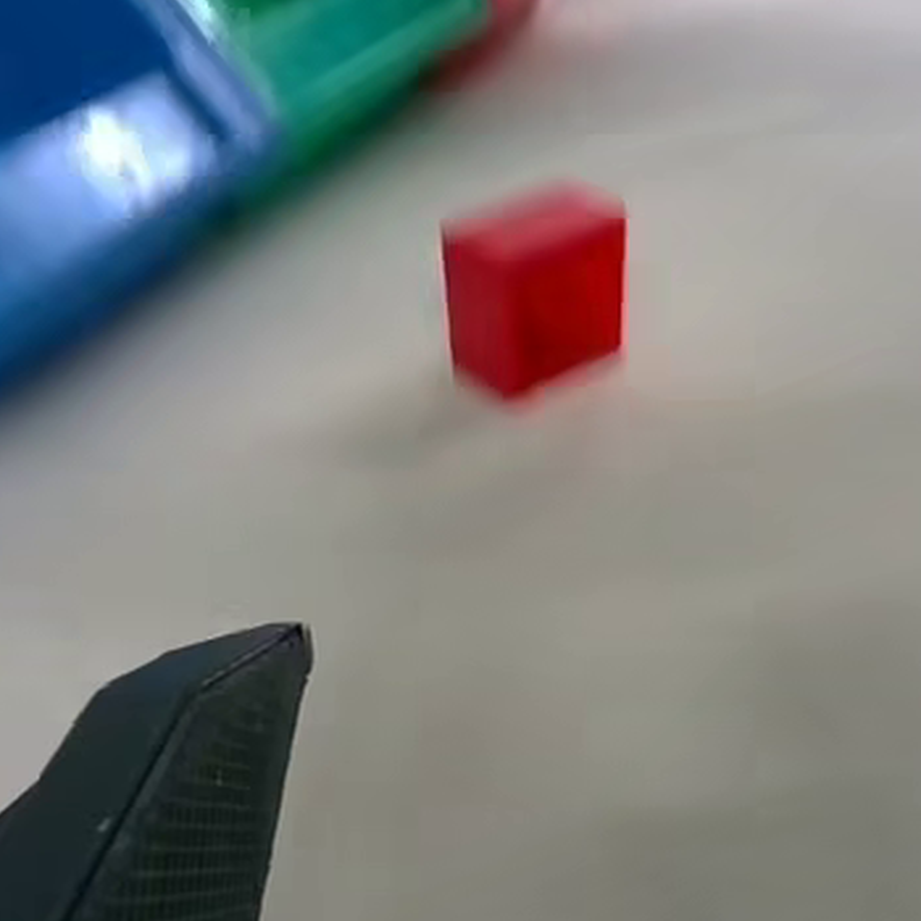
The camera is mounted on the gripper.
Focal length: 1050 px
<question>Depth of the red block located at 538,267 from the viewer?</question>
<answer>It's about 19.4 cm away.</answer>
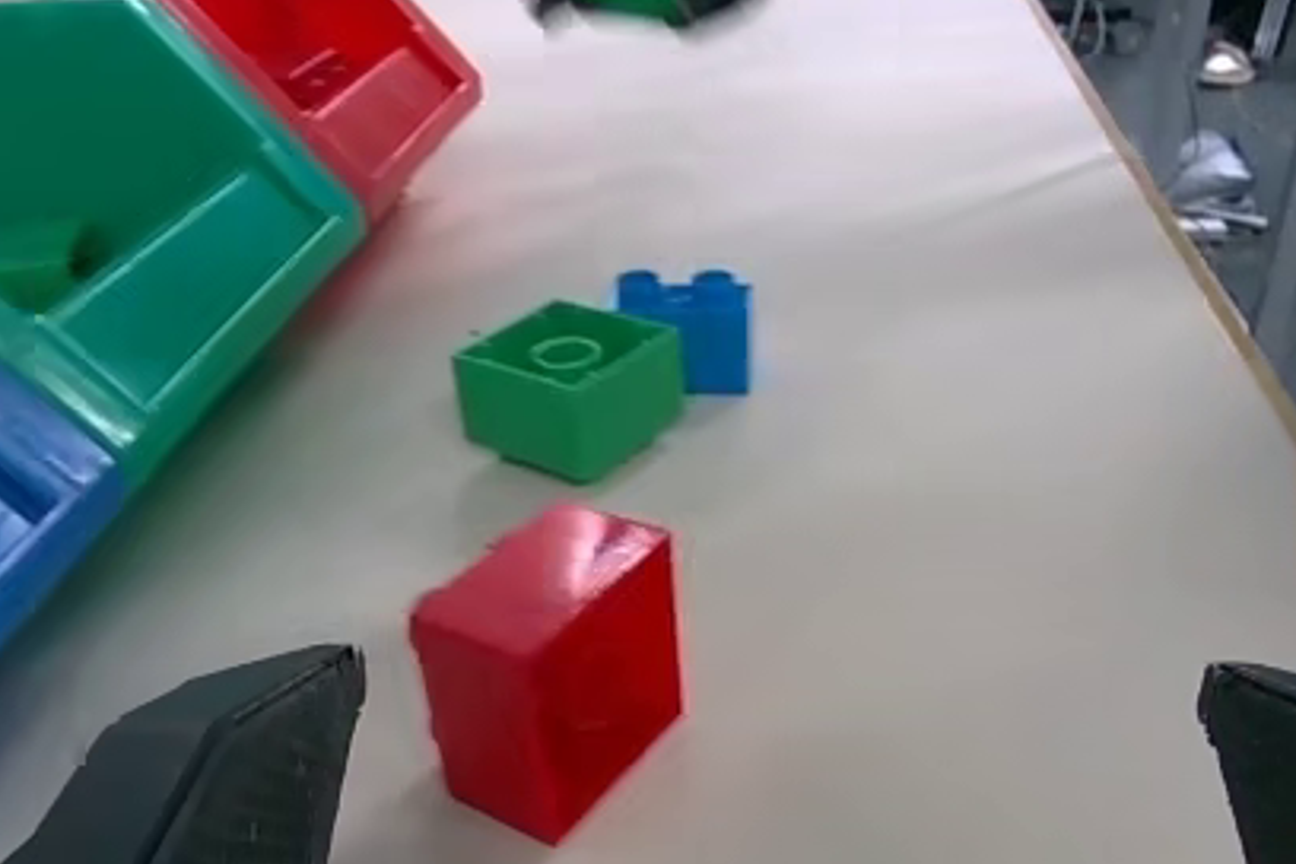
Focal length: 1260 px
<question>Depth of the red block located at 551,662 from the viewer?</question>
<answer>It's about 15.5 cm away.</answer>
